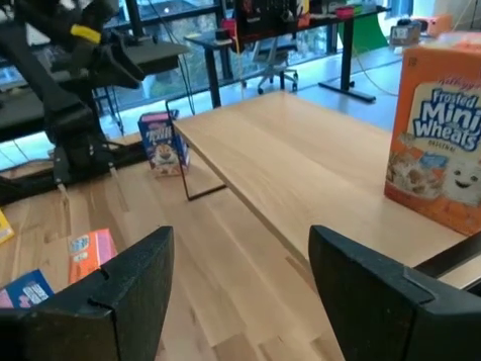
Q1. Tell me whether the jaws would still fall short of the orange box near (461,148) once pushed 3 in along their axis. Return a boolean.
A1. true

Q2. The orange box near (461,148), relative to the gripper: left side or right side?
A2. right

